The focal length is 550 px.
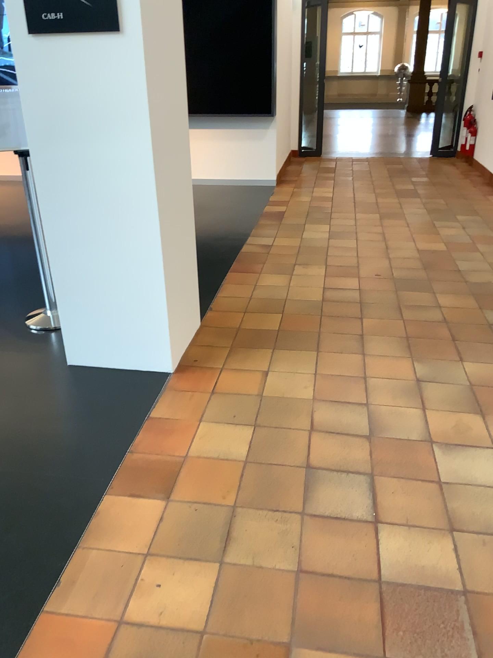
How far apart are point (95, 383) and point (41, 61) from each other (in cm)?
151

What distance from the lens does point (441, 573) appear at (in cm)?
172

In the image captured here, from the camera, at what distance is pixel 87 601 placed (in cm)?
165

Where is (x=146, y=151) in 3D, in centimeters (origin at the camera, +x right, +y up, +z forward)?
(-44, 75, 241)

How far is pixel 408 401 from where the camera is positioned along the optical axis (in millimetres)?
2609

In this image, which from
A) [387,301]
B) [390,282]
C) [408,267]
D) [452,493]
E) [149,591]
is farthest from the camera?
[408,267]

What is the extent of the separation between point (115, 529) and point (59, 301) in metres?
1.32

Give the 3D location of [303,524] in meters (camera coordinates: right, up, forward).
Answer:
(0.20, -0.71, 1.91)

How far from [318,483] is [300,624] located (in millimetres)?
602

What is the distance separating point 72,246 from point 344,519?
1.75m

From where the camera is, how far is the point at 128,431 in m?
2.43

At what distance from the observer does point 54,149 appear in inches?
96.7

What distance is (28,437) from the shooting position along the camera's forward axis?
7.86 feet

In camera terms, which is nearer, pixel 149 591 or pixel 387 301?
pixel 149 591

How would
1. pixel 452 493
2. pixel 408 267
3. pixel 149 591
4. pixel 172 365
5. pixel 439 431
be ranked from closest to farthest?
pixel 149 591 → pixel 452 493 → pixel 439 431 → pixel 172 365 → pixel 408 267

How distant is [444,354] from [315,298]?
1.03 m

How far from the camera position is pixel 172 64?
262 cm

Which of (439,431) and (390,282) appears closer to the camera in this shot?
(439,431)

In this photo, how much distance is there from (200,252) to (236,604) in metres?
3.36

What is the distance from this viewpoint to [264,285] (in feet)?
13.1

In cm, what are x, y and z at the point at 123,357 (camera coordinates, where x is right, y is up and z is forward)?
(-64, -19, 288)

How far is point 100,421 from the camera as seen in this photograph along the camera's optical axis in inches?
98.5

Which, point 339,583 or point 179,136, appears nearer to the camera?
point 339,583
